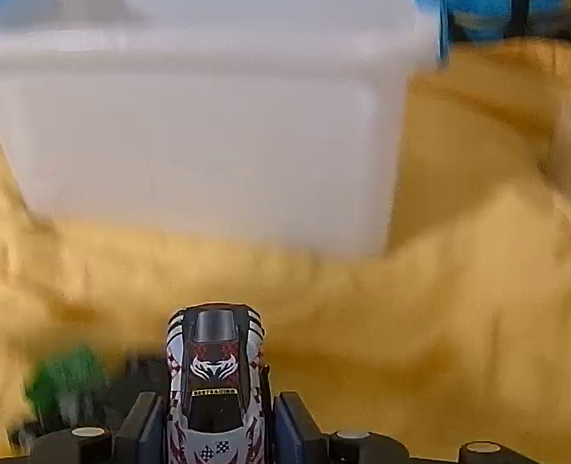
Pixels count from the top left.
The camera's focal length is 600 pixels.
depth of point column 75, row 61
A: 28.4 cm
B: 60.8 cm
Answer: A
Quick one: depth of point column 200, row 386?
A: 25.3 cm
B: 48.5 cm
C: 6.9 cm
D: 13.2 cm
Answer: D
How much distance separates the camera from point column 378, row 422?
A: 15.5 cm
B: 25.2 cm
Answer: B
Depth of point column 367, row 80 from the viewer?
A: 52.6 cm
B: 26.3 cm
Answer: B
Looking at this photo, what's the depth of point column 4, row 147?
A: 71.6 cm
B: 34.8 cm
Answer: B
How far apart, point to point, are point column 4, row 147 and point column 92, row 164?
A: 2.8 cm
B: 4.3 cm
C: 10.4 cm
D: 6.7 cm
Answer: D
